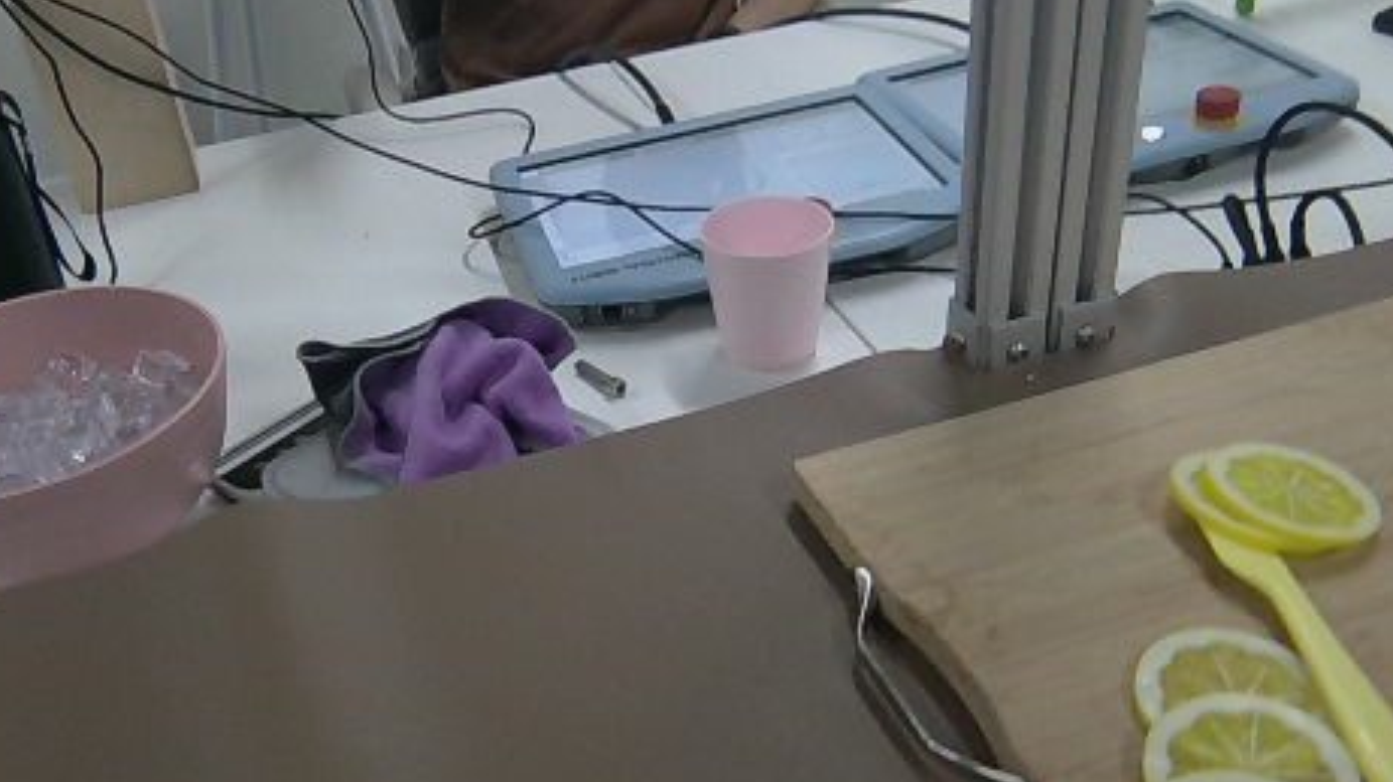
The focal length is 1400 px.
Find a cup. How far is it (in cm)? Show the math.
Location: (762, 243)
Endpoints: (767, 197), (767, 369)
Size in pixels = 369 - 197 = 172 px
True size: about 10.0 cm
Depth = focal length * true size / size in pixels = 1400 * 10.0 / 172 = 81.4 cm
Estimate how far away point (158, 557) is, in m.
0.564
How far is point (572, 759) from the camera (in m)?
0.460
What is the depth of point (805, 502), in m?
0.539
